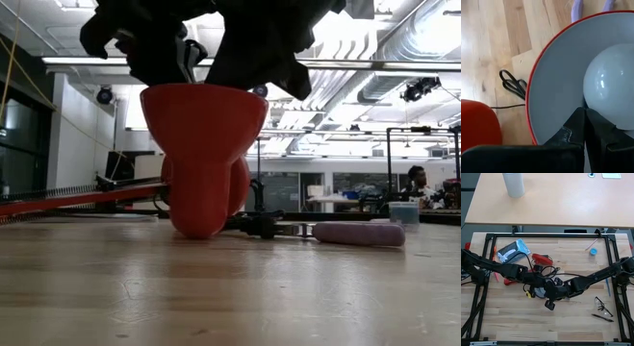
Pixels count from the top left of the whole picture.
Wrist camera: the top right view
From the camera, how far is the spot at pixel (509,89)? No need to be exact.
~294 mm.
I'd like to know which is nearer the camera: the lightbulb at (628,86) or the spot at pixel (581,51).
The lightbulb at (628,86).
Not the pixel distance, the real one: how far is the spot at pixel (555,140) from the spot at pixel (612,89)? No need to be exact.
~56 mm.
Checking: how far is the spot at pixel (509,89) from the lightbulb at (628,86)? No need to be exact.
~233 mm.
